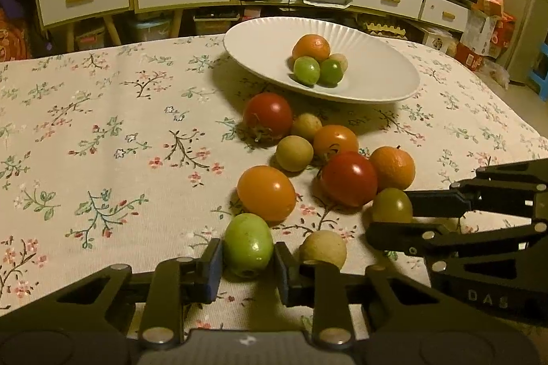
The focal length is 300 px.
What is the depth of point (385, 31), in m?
1.30
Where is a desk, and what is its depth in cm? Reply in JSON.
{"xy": [55, 144], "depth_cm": 21.4}
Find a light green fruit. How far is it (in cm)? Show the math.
Pixel: (249, 246)
Edge pixels: (246, 213), (250, 277)
Size in pixels = sqrt((250 - 246)^2 + (277 - 213)^2) = 64 px
Actual size: about 3.4 cm
Distance from the camera = focal length * actual size / size in pixels = 300 * 3.4 / 64 = 15.9 cm
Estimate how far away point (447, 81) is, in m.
0.36
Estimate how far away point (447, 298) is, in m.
0.06
